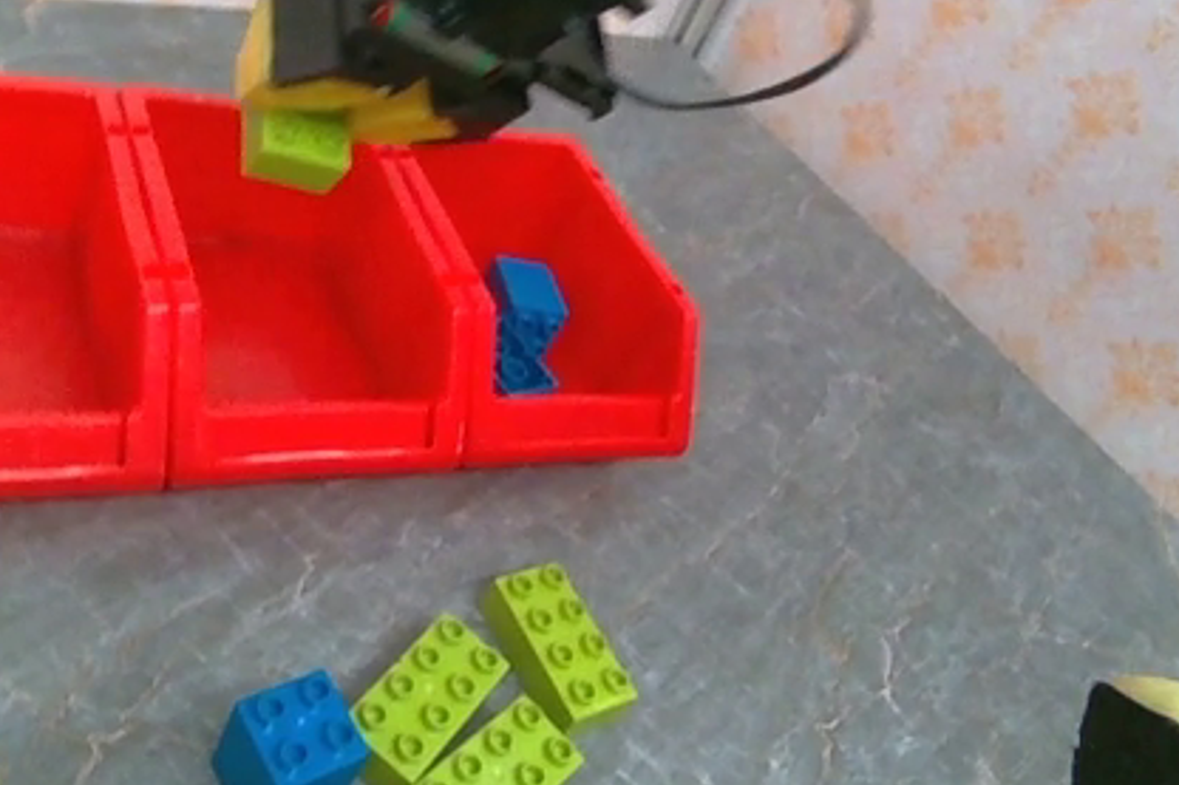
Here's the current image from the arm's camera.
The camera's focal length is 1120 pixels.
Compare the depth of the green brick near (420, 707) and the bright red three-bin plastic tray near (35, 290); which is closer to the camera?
The green brick is the nearer one.

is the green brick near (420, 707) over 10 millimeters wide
yes

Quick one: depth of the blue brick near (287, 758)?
330 millimeters.

